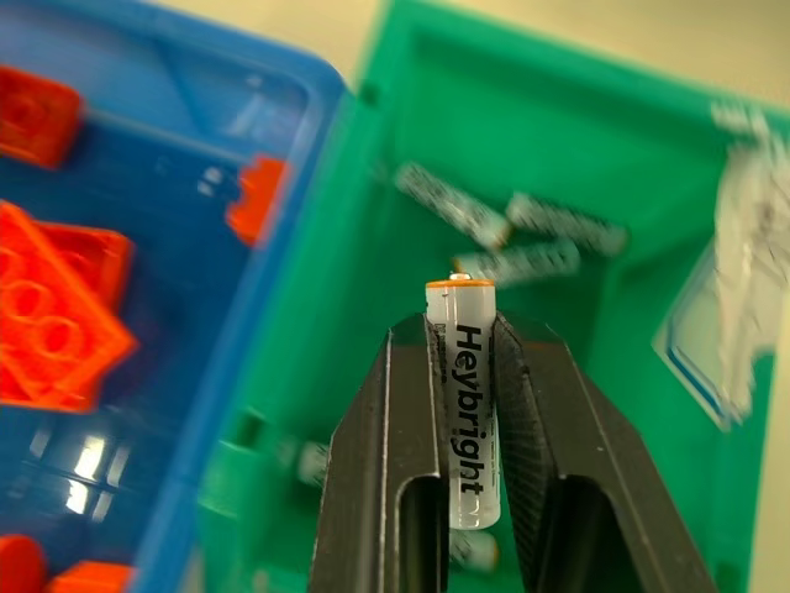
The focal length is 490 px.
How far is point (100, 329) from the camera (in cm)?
15.6
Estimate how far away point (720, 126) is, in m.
0.130
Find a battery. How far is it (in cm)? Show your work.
Location: (467, 408)
Opposite edges: (460, 275), (466, 529)
Span in the image = √((466 − 460)² + (529 − 275)²) = 254 px
Actual span ≈ 4.8 cm
Distance from the camera = focal length × actual span ÷ span in the image = 490 × 4.8 ÷ 254 = 9.3 cm
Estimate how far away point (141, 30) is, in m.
0.162
